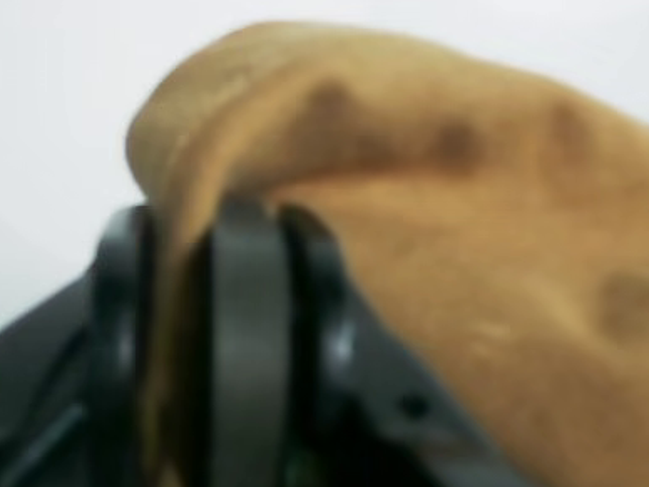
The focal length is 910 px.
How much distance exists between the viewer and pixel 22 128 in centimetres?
54.6

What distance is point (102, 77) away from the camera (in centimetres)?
54.1

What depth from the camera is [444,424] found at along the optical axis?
87 millimetres

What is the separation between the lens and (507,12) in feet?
1.93
